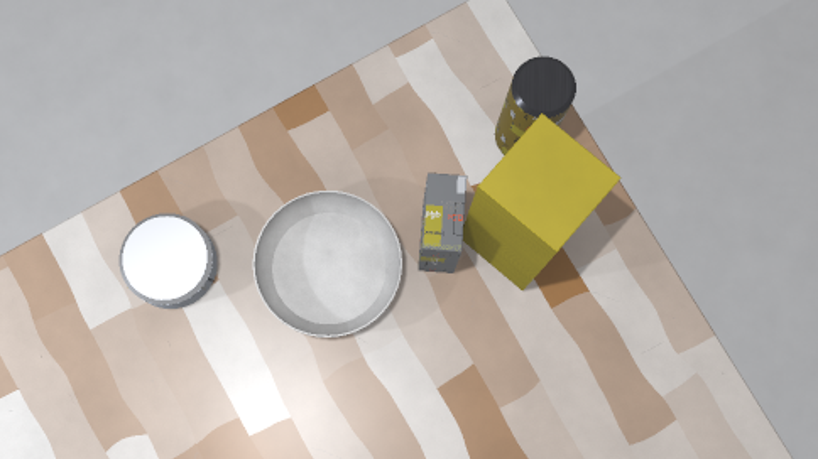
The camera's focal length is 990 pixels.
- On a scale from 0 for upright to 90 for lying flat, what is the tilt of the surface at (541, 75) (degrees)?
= 90
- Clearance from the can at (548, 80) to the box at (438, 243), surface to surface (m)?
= 0.06
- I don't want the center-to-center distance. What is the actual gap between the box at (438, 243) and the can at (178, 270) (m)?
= 0.19
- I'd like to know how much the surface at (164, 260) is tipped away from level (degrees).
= 0
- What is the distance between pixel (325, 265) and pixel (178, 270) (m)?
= 0.13
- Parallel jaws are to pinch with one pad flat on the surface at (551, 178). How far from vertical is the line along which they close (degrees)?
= 0
